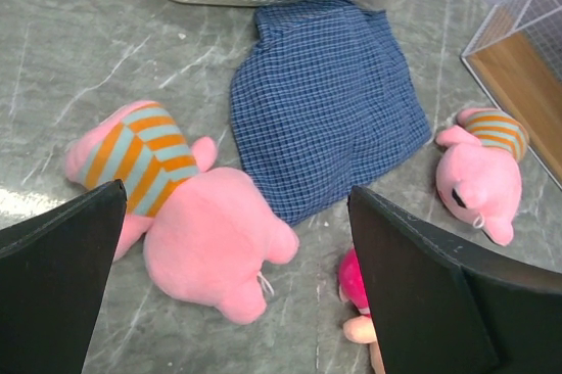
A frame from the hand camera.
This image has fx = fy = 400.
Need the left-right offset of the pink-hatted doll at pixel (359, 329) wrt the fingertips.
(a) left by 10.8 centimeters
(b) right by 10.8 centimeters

(b) right by 10.8 centimeters

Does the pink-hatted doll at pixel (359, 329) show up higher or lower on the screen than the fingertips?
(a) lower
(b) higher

(a) lower

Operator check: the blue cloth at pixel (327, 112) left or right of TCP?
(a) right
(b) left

(a) right

